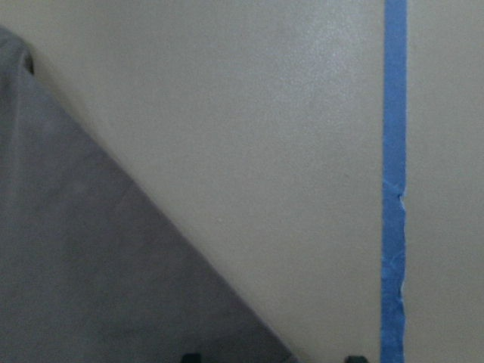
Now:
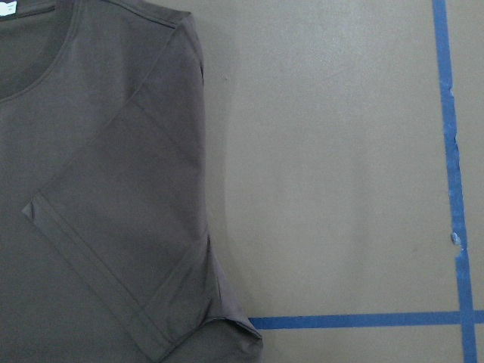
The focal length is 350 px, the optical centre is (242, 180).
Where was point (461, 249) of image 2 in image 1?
out of view
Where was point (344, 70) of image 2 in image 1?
[220, 139]
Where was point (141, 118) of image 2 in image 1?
out of view
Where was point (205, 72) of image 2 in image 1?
out of view
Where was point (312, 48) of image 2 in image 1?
[171, 93]
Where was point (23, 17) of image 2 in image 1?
out of view
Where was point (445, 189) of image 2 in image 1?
out of view
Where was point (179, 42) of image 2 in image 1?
out of view
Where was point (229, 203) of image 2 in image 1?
out of view
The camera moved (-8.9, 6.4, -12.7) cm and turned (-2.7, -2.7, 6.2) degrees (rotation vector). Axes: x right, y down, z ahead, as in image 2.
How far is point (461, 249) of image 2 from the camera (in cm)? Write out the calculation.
Same point in image 1: out of view, so can't triangulate
Estimated depth: about 26.8 cm
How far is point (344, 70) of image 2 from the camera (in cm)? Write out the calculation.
Same point in image 1: (220, 139)
Lens distortion: small
Without the rotation = (220, 139) rotated by (2.7, 2.7, -6.2) degrees = (231, 124)
Disparity in x = 231 - 344 = -113 px
Pixels from centre = 231 - 242 = -11 px
Depth = (focal length * move right - pixels from centre * move ahead) / disparity = (350 * (-8.9) - (-11) * (-12.7)) / (-113) = (-3115 - 139.7) / (-113) = -3254.7 / (-113) = 28.8 cm
